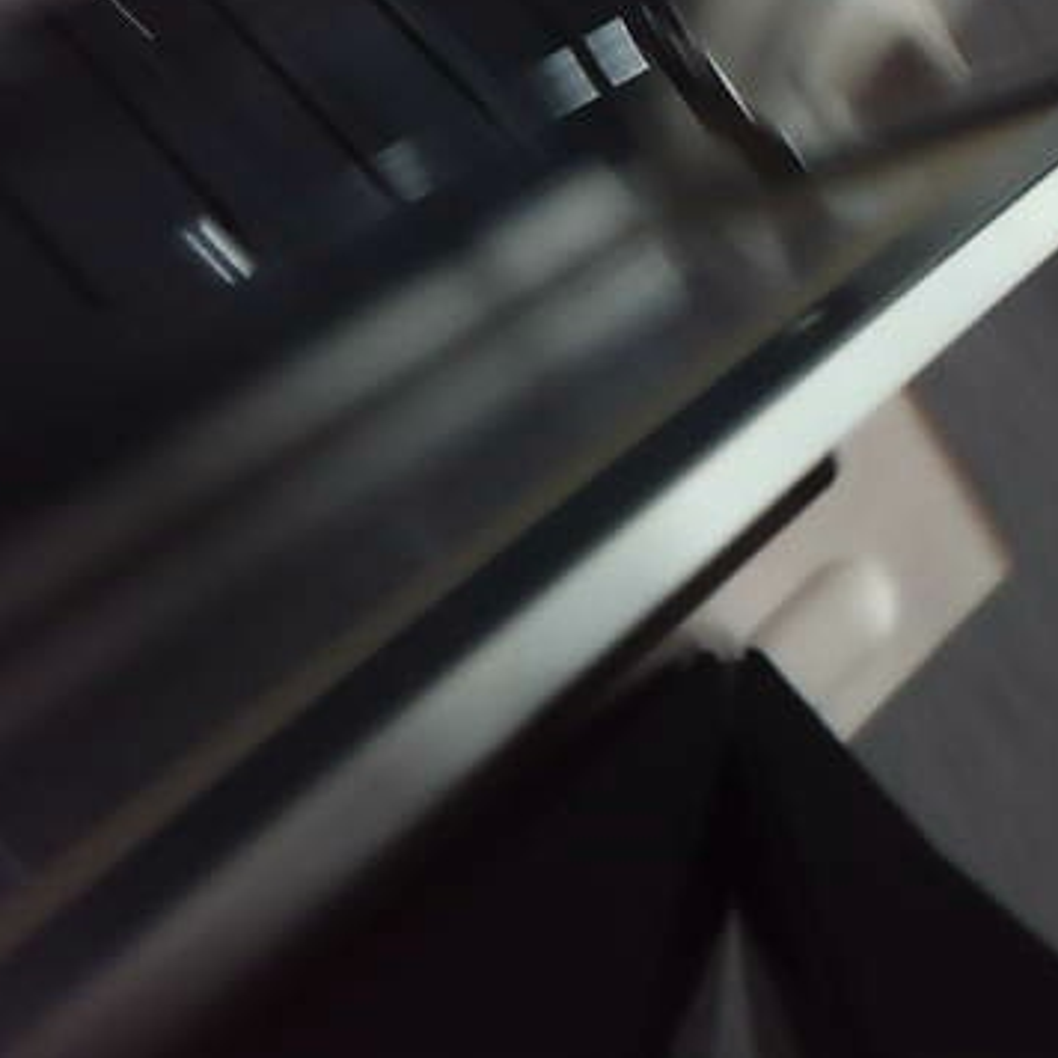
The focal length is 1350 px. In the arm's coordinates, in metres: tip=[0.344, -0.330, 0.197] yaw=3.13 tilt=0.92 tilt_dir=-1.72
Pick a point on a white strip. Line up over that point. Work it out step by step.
White strip: at (488, 696)
Going straight down, the gripper lands at: (582, 962)
Error right in the image: about -0.023 m
Error up in the image: about -0.010 m (as if seen from straight overhead; perspective puts the point's pixel above the landing spot)
Image right, in the arm's axes = (cos(yaw), sin(yaw)) = (cos(3.13), sin(3.13)) = (-1.000, 0.012)
Image up, in the arm's axes = (-sin(yaw), cos(yaw)) = (-0.012, -1.000)
Move = error right * image right + error up * image up = -0.023 * (-1.000, 0.012) + (-0.010) * (-0.012, -1.000) = (0.023, 0.010) m
New position = tip + move = (0.344, -0.330) + (0.023, 0.010) = (0.367, -0.320) m
Length of the move = sqrt(0.023^2 + 0.010^2) = 0.025 m
Lined up before moving (within 0.02 m)? 0.025 >= 0.02, so no
